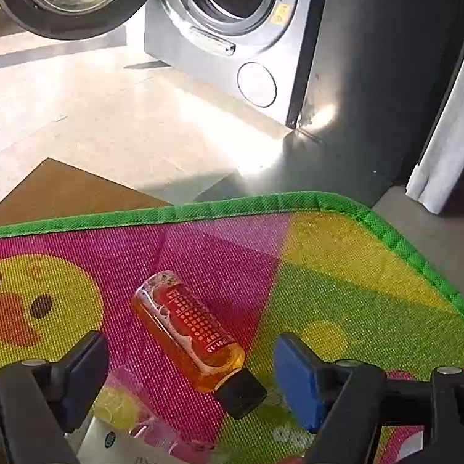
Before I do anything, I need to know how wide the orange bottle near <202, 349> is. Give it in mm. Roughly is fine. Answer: 28 mm
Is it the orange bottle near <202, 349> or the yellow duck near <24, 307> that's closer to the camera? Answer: the orange bottle
